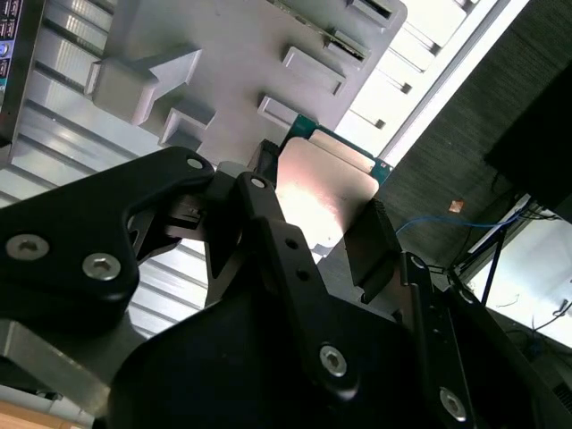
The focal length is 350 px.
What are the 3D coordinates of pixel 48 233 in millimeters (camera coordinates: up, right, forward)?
(-4, -44, 65)

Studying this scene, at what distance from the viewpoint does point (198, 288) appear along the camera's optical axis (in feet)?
1.489

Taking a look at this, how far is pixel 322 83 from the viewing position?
315 mm

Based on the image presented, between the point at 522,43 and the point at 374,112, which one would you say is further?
the point at 522,43

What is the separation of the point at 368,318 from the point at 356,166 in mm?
85

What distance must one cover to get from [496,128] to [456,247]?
0.491m

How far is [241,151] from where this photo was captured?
356 mm

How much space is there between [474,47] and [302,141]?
25.8cm

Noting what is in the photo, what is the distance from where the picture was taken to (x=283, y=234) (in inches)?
3.54

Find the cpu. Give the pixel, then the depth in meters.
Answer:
(326,188), 0.150 meters

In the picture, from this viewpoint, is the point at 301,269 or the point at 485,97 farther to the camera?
the point at 485,97

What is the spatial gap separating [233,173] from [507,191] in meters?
1.418

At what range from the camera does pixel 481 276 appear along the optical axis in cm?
132.1

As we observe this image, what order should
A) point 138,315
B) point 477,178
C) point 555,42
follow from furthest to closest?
point 477,178 > point 555,42 > point 138,315

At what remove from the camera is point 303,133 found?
15.5 cm

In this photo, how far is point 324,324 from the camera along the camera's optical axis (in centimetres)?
7.0

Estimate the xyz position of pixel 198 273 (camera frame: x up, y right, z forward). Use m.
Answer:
(-0.077, -0.108, 0.442)

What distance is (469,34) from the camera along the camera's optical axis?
1.007 feet
